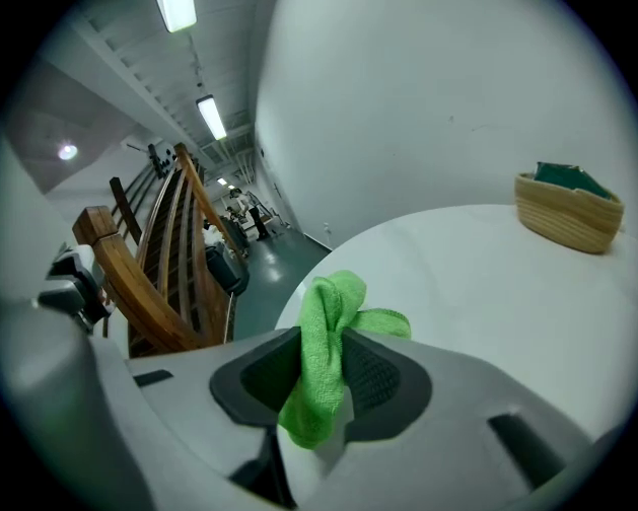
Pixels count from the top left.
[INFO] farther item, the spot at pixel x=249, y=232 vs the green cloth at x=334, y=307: the spot at pixel x=249, y=232
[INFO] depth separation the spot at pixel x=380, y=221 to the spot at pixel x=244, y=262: 1.73 meters
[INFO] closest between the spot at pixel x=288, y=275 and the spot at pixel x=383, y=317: the spot at pixel x=383, y=317
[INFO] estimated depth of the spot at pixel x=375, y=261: 0.25 meters
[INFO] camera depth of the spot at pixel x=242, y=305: 1.69 meters
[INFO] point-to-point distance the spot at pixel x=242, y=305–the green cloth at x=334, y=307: 1.91 meters
